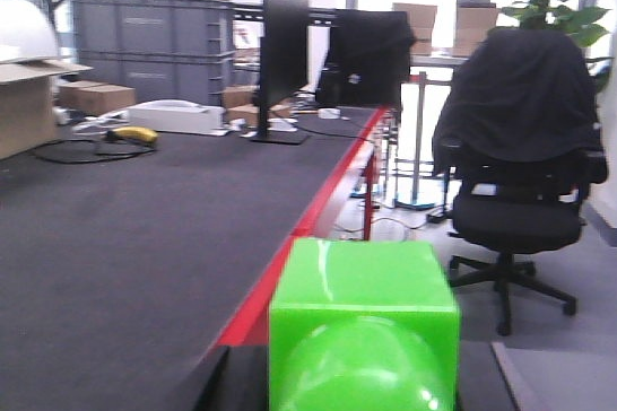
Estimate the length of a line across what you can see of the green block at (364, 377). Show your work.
True size ≈ 3.2 cm
Endpoints: (268, 377), (457, 377)
Apparent size = 457 - 268 = 189 px
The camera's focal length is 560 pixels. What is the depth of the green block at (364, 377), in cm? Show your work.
Depth = focal length · true size / apparent size = 560 · 3.2 / 189 = 9.5 cm
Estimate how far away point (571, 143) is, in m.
2.19
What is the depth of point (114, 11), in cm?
208.0
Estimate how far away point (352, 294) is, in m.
0.10
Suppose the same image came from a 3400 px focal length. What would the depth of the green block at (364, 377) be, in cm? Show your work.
Depth = focal length · true size / apparent size = 3400 · 3.2 / 189 = 57.6 cm
